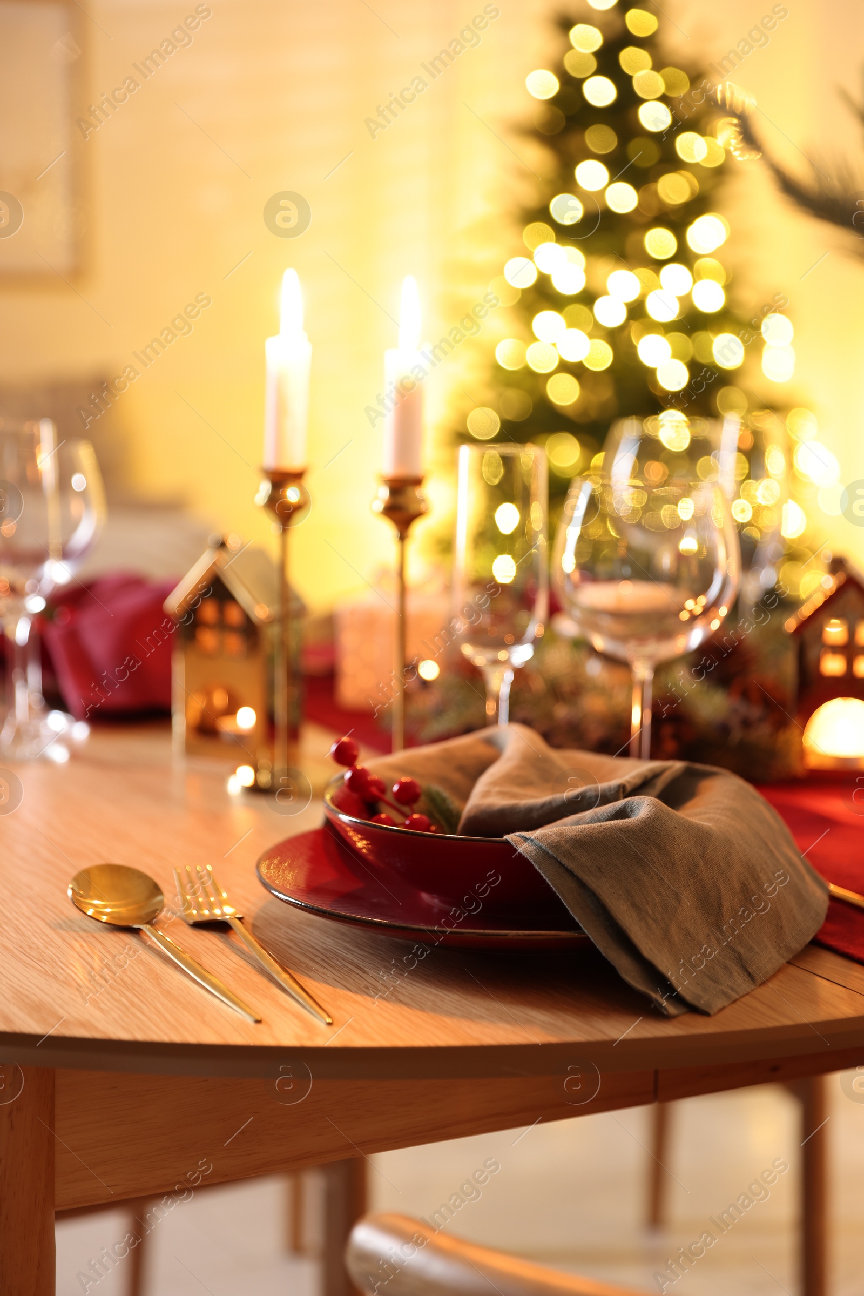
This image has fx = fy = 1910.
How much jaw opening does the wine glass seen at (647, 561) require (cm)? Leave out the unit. 11.8
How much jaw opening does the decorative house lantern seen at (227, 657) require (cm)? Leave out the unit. 9.5
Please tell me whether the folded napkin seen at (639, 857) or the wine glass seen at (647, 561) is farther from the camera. wine glass
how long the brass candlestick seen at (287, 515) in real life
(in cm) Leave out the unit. 23.1
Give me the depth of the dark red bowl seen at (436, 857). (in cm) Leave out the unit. 99.0
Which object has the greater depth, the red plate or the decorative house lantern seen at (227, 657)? decorative house lantern
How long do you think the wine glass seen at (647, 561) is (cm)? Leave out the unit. 21.3
